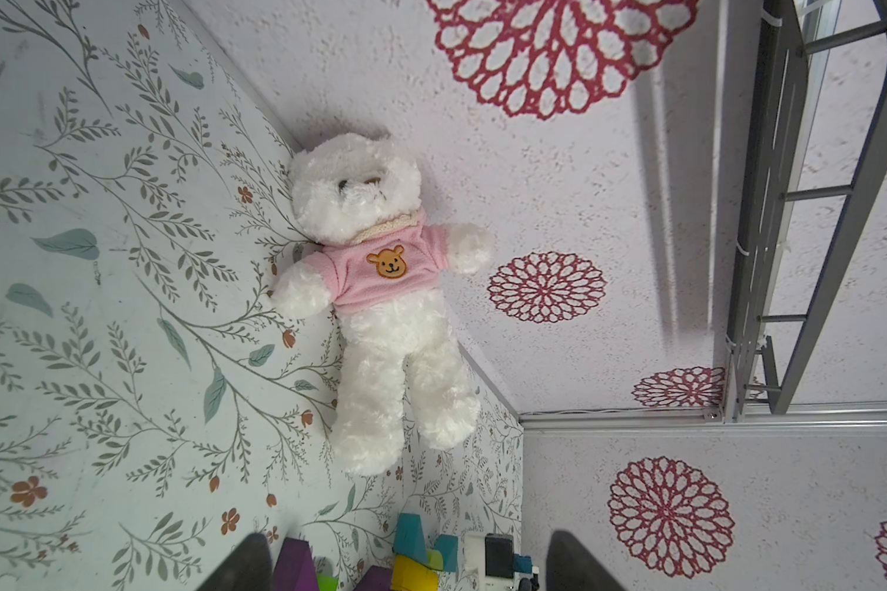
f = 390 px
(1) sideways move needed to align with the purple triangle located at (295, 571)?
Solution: 9.6 centimetres left.
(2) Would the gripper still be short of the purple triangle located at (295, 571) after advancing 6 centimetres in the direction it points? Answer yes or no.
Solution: Yes.
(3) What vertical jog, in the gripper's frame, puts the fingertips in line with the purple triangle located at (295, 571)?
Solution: 22.0 centimetres down.
